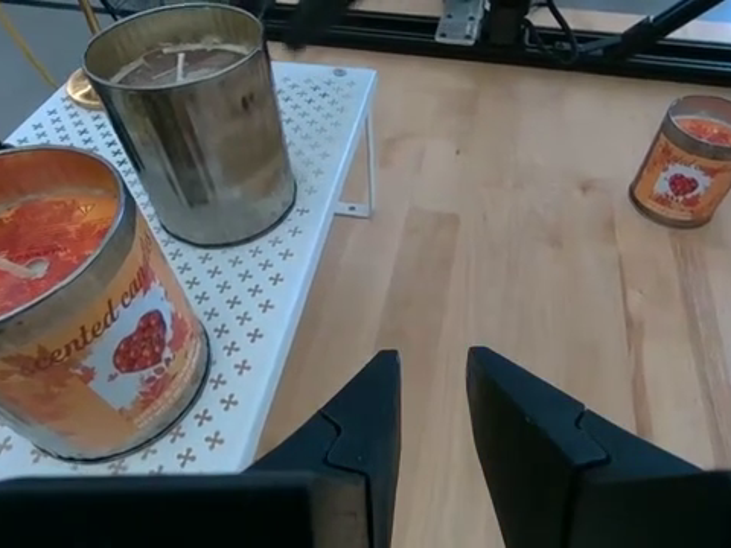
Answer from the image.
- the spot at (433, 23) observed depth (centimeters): 65.8
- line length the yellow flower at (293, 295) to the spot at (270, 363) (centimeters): Not in this picture.
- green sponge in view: No.
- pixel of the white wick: (11, 265)
